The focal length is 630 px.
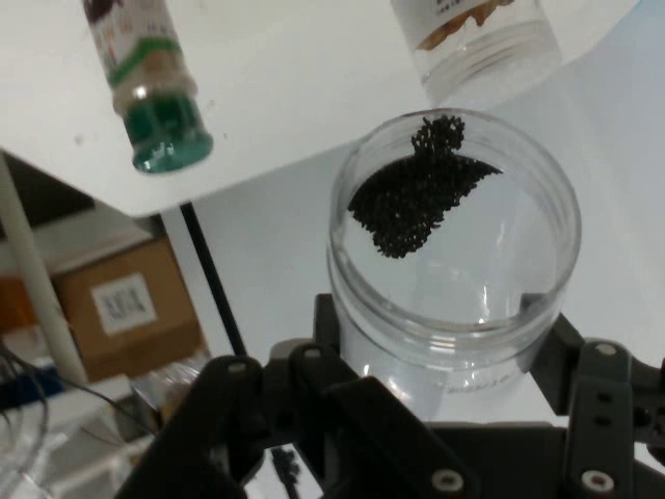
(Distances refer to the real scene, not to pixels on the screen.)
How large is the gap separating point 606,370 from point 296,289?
0.925m

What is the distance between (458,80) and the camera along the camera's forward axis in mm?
280

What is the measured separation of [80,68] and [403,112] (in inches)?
17.30

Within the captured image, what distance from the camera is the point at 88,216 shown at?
1095 millimetres

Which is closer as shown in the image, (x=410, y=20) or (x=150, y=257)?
(x=410, y=20)

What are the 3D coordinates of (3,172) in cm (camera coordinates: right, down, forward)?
(-54.2, -12.6, 104.5)

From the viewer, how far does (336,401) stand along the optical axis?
0.115 m

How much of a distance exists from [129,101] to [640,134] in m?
0.910

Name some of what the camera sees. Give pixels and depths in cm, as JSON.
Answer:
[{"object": "shaker", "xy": [152, 82], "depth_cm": 27.1}, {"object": "brown jar", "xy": [479, 36], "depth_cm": 27.5}]

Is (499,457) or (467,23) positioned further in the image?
(467,23)

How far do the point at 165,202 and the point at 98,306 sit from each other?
1.924ft

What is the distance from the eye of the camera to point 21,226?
1.034 meters

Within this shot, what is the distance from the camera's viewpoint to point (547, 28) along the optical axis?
0.284 metres

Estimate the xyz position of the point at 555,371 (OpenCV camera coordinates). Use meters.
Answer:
(0.057, 0.031, 0.162)

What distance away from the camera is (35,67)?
36.1cm

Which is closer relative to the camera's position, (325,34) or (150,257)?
(325,34)

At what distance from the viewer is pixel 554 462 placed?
0.107 meters

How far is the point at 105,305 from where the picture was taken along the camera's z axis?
3.995 ft
